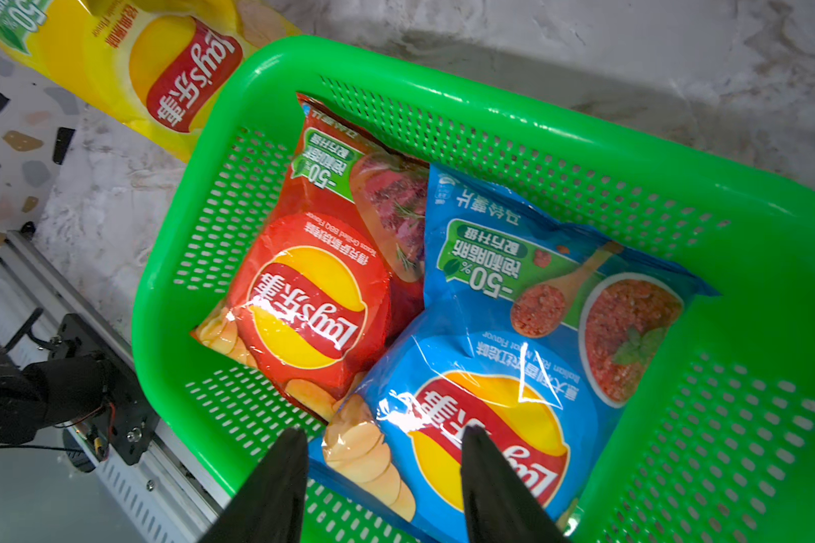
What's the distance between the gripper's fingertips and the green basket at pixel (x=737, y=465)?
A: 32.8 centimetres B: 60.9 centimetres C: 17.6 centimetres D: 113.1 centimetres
C
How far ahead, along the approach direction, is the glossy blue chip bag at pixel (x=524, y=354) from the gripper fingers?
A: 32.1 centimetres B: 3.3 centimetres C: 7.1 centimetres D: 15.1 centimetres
C
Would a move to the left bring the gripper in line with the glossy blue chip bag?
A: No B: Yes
A
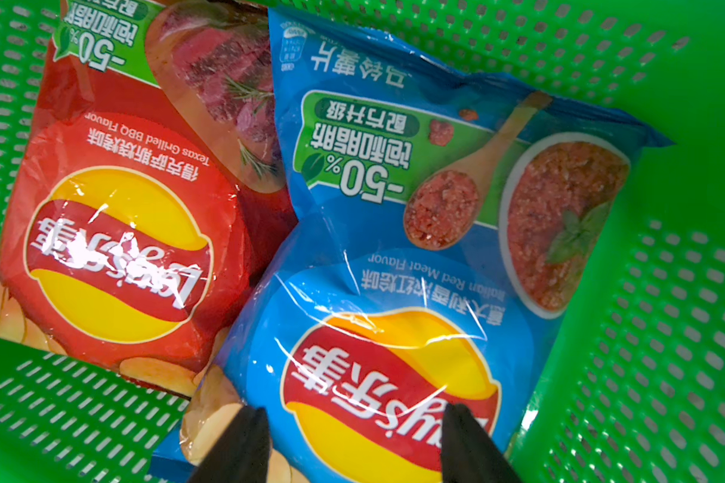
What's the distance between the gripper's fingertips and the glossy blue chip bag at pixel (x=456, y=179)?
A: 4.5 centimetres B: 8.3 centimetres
B
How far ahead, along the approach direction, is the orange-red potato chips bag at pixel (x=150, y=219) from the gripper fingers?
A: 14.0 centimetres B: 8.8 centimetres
B
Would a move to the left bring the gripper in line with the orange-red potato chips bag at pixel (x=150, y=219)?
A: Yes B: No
A
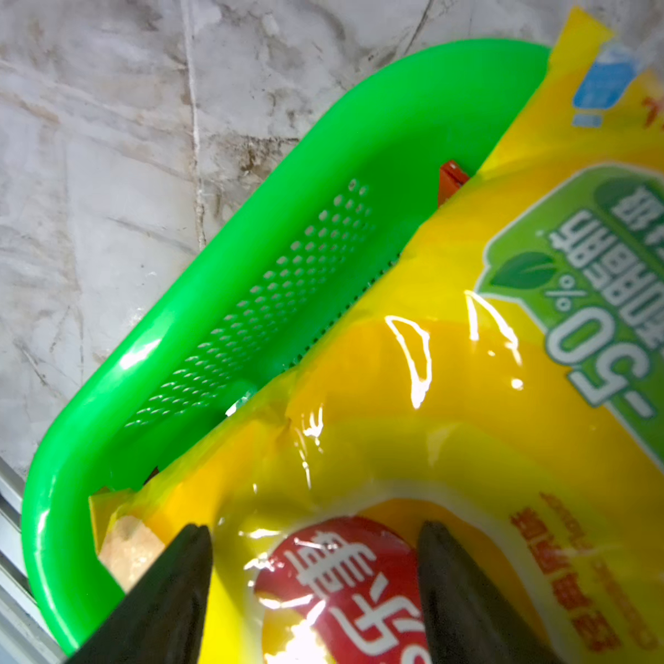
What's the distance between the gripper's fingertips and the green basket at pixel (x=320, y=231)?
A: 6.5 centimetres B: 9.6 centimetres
B
